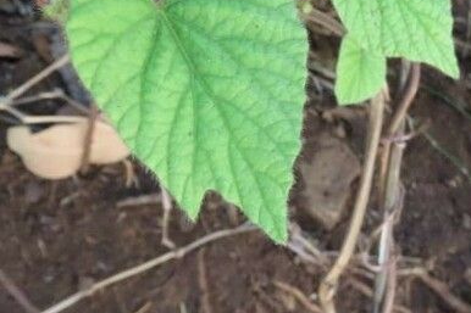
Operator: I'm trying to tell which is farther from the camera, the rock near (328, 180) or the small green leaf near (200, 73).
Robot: The rock
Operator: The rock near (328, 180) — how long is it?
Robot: Around 1.2 inches
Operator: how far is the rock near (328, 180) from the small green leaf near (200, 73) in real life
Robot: Around 6.7 inches
